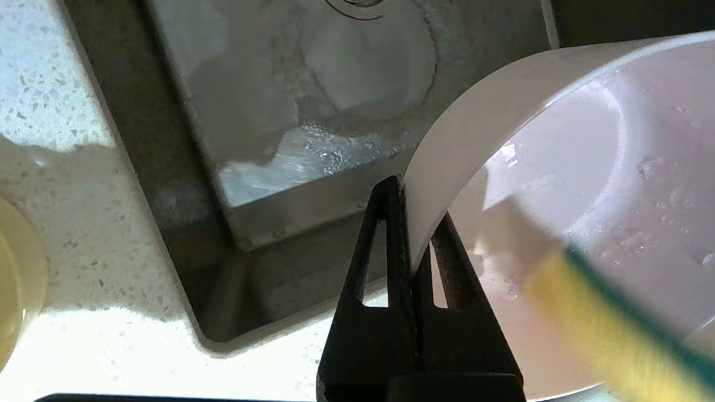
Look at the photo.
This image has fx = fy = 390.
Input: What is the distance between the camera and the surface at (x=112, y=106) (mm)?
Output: roughly 220 millimeters
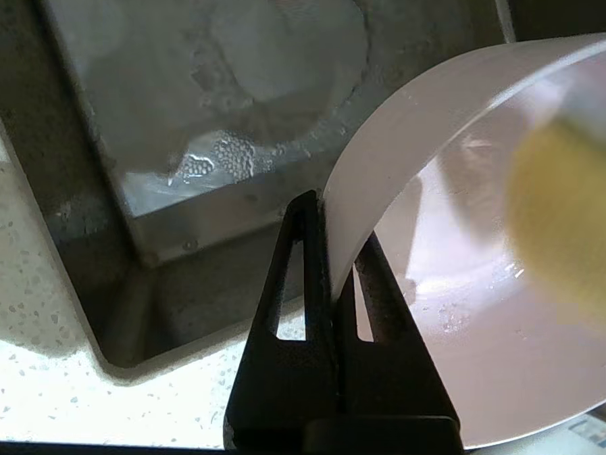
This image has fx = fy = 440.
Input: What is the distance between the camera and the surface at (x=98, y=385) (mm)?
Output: roughly 226 millimeters
